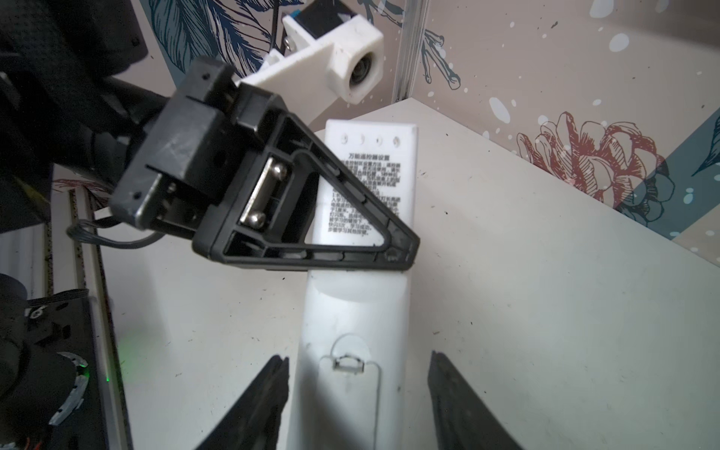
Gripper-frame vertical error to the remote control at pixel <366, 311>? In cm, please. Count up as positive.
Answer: 0.6
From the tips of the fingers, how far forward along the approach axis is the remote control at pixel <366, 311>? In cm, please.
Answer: 1.9
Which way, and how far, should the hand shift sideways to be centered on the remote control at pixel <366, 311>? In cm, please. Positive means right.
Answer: 0.4
